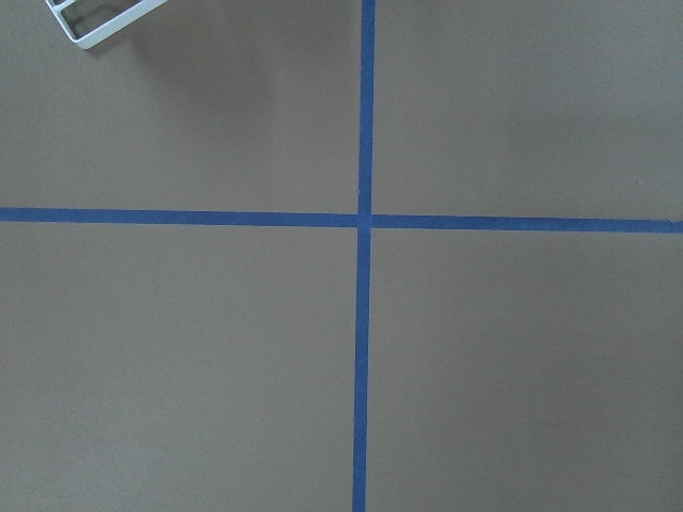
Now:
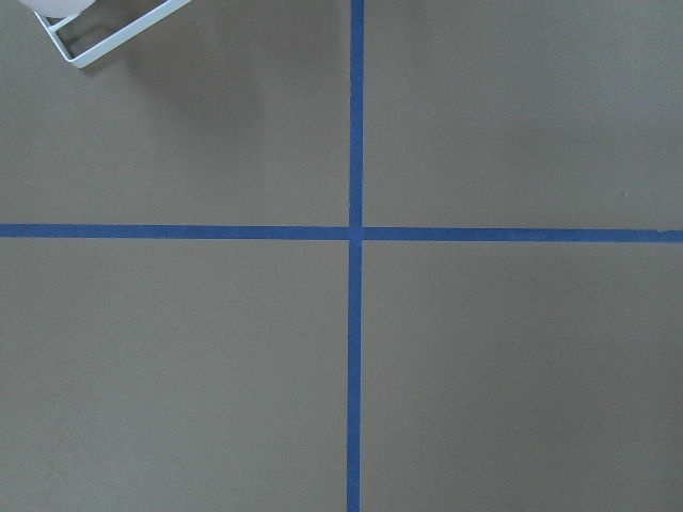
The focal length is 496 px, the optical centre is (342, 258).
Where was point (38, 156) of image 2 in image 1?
[42, 139]
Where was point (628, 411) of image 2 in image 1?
[638, 403]
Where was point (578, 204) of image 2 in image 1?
[591, 193]
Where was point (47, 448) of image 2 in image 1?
[49, 436]
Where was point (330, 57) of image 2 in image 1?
[340, 40]
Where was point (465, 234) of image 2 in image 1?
[476, 222]
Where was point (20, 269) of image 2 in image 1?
[23, 254]
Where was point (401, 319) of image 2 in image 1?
[410, 308]
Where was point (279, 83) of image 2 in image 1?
[287, 67]
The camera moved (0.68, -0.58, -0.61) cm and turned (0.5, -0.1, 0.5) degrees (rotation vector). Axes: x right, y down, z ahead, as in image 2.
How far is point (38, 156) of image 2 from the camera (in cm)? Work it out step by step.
Match in image 1: (42, 139)
Lens distortion: small
With the camera's turn undone = (42, 139) rotated by (-0.5, 0.1, -0.5) degrees = (43, 146)
Shift in y = 146 − 156 = -10 px
Pixels from centre = 146 − 258 = -112 px
Depth = (focal length × move down − pixels from centre × move ahead) ÷ shift = (496 × (-0.58) − (-112) × (-0.61)) ÷ (-10) = (-287.68 − 68.32) ÷ (-10) = -356 ÷ (-10) = 35.6 cm
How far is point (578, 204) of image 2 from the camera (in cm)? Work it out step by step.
Match in image 1: (591, 193)
Lens distortion: small
With the camera's turn undone = (591, 193) rotated by (-0.5, 0.1, -0.5) degrees = (591, 195)
Shift in x = 591 − 578 = 13 px
Pixels from centre = 591 − 342 = 249 px
Depth = (focal length × move right − pixels from centre × move ahead) ÷ shift = (496 × 0.68 − 249 × (-0.61)) ÷ 13 = (337.28 − (-151.89)) ÷ 13 = 489.17 ÷ 13 = 37.6 cm
